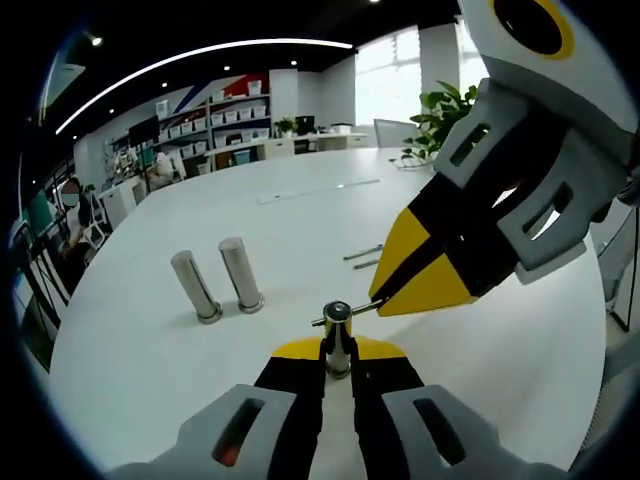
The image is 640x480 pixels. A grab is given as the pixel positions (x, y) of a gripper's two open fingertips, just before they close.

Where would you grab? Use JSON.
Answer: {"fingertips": [[181, 303], [208, 270]]}

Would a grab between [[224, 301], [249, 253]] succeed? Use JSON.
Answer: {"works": true}

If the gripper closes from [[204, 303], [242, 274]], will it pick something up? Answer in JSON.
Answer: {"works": false, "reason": "finger_hits_object"}

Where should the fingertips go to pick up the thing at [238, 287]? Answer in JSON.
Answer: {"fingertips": [[217, 282], [263, 265]]}

